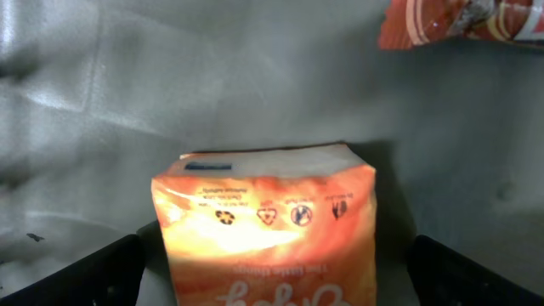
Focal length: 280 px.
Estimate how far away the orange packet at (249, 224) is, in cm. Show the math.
Actual span ≈ 5.5 cm
Opposite edges: (160, 224), (375, 224)
Apparent span = 375 - 160 = 215 px
Distance = focal length × actual span / apparent span = 280 × 5.5 / 215 = 7.2 cm
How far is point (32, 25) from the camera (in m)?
0.076
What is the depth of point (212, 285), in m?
0.072
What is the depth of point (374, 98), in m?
0.082
